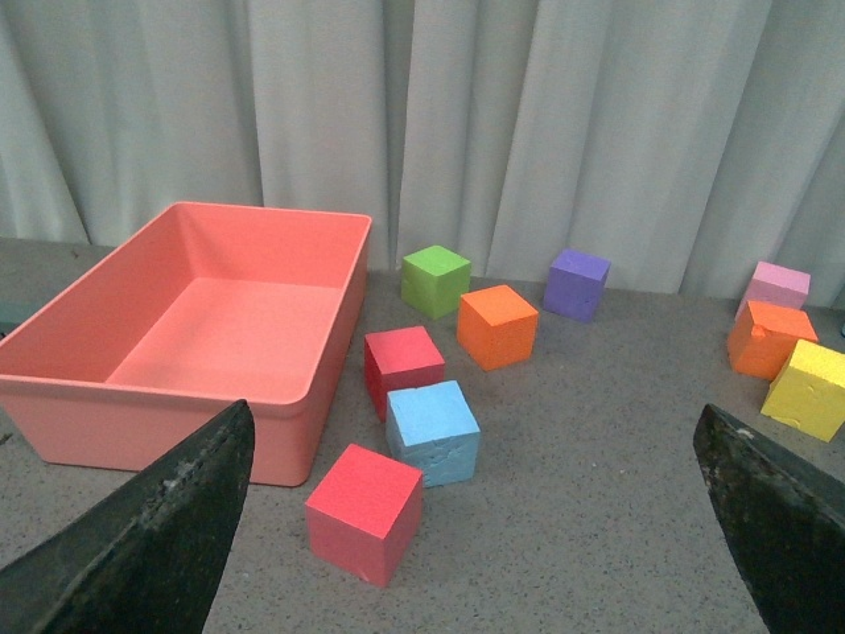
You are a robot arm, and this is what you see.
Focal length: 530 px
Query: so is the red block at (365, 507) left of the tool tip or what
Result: yes
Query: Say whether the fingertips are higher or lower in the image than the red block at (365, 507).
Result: higher
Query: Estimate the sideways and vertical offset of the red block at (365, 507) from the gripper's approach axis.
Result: left: 0.047 m; down: 0.205 m
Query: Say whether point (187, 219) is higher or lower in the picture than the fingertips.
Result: higher
